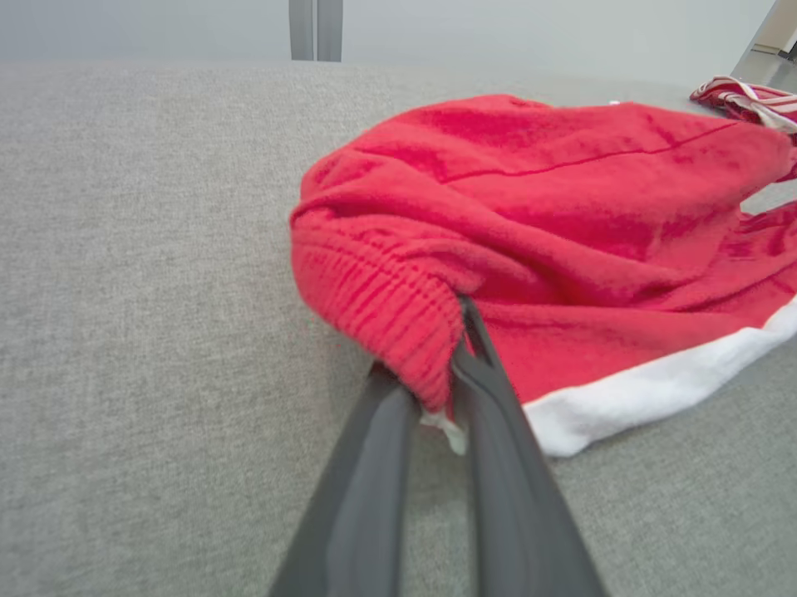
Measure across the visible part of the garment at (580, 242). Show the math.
True size ≈ 14.0 cm
Opposite edges: (569, 454), (588, 107)
Size in the image = sqrt((588 - 569)^2 + (454 - 107)^2) = 348 px
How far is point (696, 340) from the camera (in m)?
0.155
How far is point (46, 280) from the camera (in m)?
0.147
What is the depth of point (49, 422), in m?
0.117
